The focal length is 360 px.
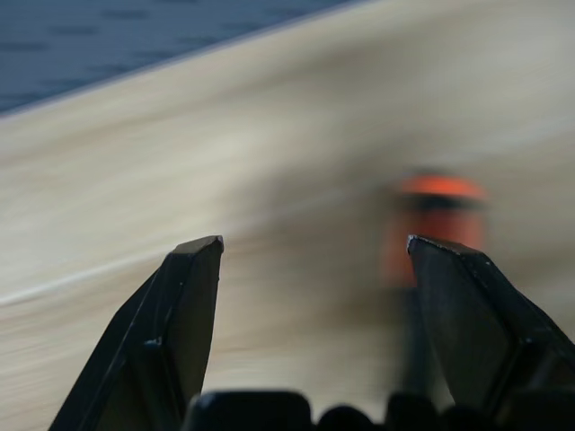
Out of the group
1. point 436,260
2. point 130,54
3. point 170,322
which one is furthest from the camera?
point 130,54

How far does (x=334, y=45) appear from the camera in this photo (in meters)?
0.18

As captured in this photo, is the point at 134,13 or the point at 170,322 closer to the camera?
the point at 170,322

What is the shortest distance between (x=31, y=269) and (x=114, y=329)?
0.14 m

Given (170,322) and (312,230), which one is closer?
(170,322)

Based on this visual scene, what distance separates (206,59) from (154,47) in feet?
0.09

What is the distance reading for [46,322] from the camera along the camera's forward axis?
0.16 metres

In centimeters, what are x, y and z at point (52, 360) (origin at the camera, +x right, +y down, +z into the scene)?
(-10.5, 6.4, 15.6)

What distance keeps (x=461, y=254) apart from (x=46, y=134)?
0.21 m

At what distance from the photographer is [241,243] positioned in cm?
15.3

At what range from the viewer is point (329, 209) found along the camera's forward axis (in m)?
0.15

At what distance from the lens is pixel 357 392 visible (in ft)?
0.43

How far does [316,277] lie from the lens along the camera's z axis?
144mm

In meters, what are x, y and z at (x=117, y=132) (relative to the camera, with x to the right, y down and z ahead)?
(-0.088, -0.044, 0.182)

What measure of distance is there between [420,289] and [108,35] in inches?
6.82

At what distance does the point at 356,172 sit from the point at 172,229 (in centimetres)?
8.7

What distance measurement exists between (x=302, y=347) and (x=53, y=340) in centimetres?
11.4

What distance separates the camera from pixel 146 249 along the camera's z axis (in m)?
0.16

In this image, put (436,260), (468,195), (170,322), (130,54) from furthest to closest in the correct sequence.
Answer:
(130,54) > (468,195) > (436,260) > (170,322)

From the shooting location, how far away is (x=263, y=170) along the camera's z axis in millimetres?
164

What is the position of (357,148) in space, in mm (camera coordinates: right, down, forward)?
(31, -31, 161)

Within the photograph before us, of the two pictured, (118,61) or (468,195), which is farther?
(118,61)

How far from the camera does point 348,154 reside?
16.0 cm
